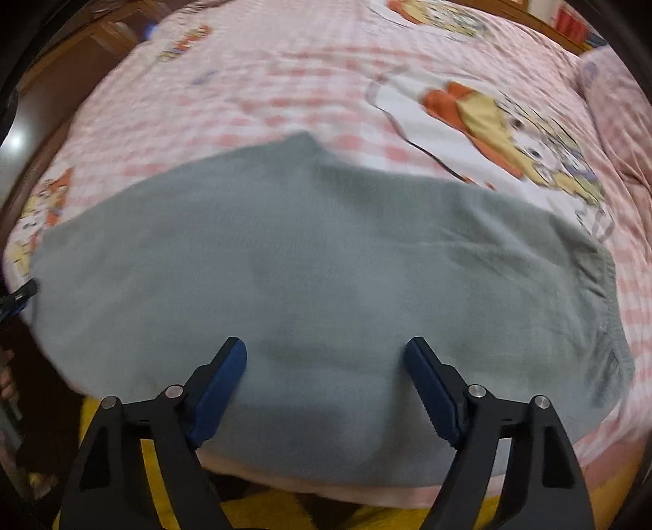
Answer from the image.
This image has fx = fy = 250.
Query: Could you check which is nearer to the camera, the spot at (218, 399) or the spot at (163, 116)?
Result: spot at (218, 399)
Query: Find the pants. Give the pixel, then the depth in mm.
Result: (310, 253), 137mm
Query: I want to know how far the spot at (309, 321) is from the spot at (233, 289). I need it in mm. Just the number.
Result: 47
